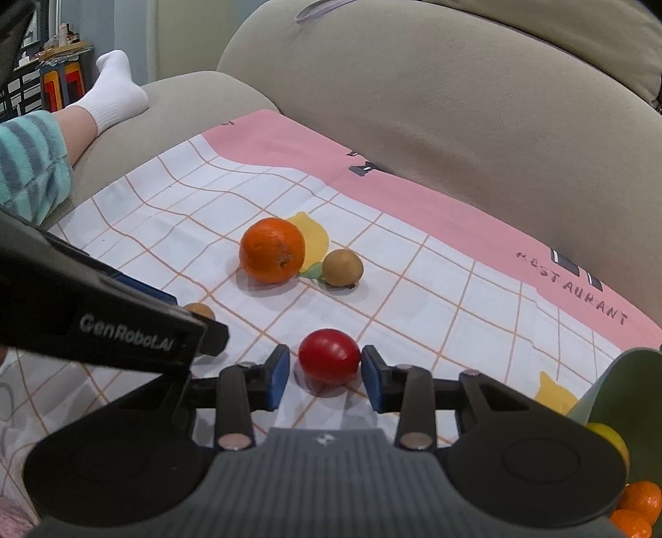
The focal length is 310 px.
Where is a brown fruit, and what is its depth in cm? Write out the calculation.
Position in the image: (341, 266)
Endpoints: (322, 268), (363, 268)
Size in the image = 363 − 322 = 41 px
True size ≈ 2.7 cm
Distance = focal length × true size ÷ size in the image = 310 × 2.7 ÷ 41 = 20.4 cm
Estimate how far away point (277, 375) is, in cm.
10.8
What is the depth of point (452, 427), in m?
0.139
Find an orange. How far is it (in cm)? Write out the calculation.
Position in the image: (272, 247)
Endpoints: (239, 250), (305, 250)
Size in the image = 305 − 239 = 66 px
True size ≈ 4.3 cm
Distance = focal length × true size ÷ size in the image = 310 × 4.3 ÷ 66 = 20.2 cm
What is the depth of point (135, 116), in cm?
33.4
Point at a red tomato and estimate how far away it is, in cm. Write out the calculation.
Position in the image: (329, 355)
Endpoints: (321, 381), (336, 330)
Size in the image = √((336 − 321)² + (381 − 330)²) = 53 px
True size ≈ 2.4 cm
Distance = focal length × true size ÷ size in the image = 310 × 2.4 ÷ 53 = 14.0 cm
